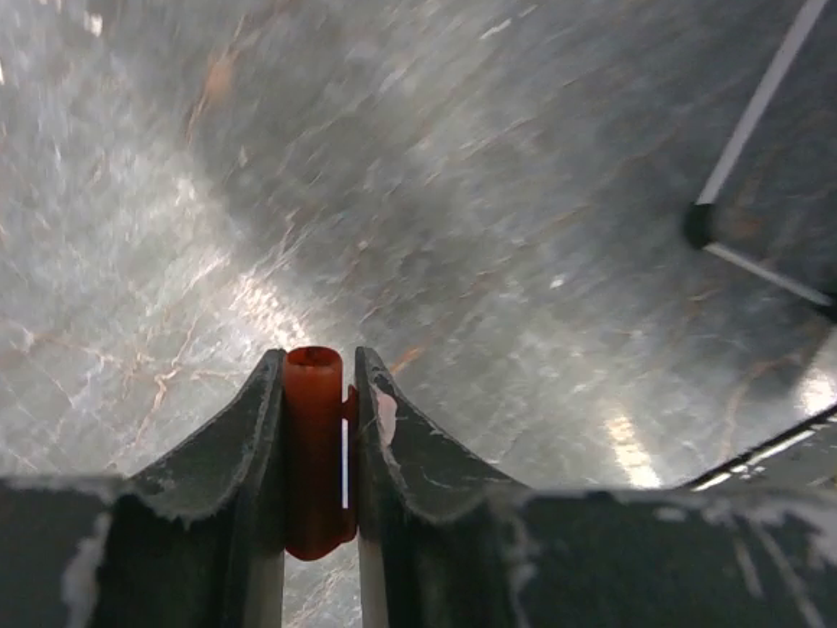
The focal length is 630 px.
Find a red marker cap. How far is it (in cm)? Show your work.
Pixel: (315, 441)
Edges: (320, 347), (320, 557)
Size in the image = 557 - 347 = 210 px
True size ≈ 3.9 cm
Depth = focal length · true size / size in the image = 630 · 3.9 / 210 = 11.7 cm
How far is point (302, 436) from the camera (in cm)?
11.1
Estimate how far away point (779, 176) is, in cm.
32.8
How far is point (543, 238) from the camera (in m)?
0.323
